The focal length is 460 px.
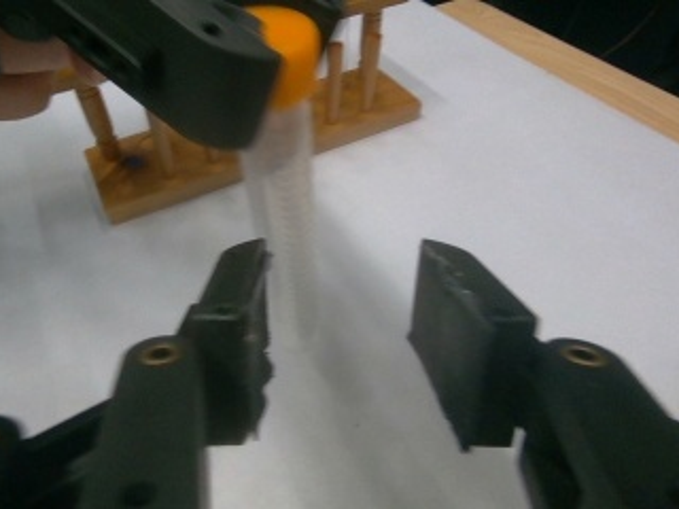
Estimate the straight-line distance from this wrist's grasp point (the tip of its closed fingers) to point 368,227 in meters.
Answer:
0.177

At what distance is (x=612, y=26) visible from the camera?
1.285 m

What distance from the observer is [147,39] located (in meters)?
0.072

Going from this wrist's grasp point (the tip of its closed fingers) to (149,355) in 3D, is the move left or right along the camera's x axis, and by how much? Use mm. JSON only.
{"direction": "left", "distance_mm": 27}

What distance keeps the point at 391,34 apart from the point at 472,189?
230 mm

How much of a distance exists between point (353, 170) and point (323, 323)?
126 mm

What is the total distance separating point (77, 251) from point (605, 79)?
1.560 ft

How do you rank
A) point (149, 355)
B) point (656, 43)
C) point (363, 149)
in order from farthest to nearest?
point (656, 43), point (363, 149), point (149, 355)

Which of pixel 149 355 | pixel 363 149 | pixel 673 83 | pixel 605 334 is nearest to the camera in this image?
pixel 149 355

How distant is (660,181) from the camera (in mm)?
328

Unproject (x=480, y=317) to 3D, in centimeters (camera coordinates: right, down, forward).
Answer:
(2.2, 1.0, 7.5)

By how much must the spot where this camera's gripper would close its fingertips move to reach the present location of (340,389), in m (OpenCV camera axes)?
(0.002, 0.057, 0.106)

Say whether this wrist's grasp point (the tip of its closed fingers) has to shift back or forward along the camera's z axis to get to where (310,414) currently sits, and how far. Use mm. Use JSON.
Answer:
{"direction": "forward", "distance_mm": 97}

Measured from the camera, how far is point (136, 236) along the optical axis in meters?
0.274

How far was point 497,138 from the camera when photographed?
1.159 feet

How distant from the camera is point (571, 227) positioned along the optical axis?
29.6 centimetres

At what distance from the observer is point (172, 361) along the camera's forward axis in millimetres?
67

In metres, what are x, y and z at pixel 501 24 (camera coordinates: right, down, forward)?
(0.178, -0.256, 0.527)

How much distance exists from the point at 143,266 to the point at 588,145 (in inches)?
12.61

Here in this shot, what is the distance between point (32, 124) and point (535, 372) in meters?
0.406

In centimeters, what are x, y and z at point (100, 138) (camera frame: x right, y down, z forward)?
(-15.4, -7.5, 28.3)

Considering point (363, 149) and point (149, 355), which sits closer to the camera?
point (149, 355)

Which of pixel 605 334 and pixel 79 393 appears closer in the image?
pixel 79 393

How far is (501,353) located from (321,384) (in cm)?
15.6

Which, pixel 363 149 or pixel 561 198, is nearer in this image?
pixel 561 198

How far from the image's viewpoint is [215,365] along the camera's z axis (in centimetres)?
7.3

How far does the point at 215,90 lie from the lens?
7.1 centimetres
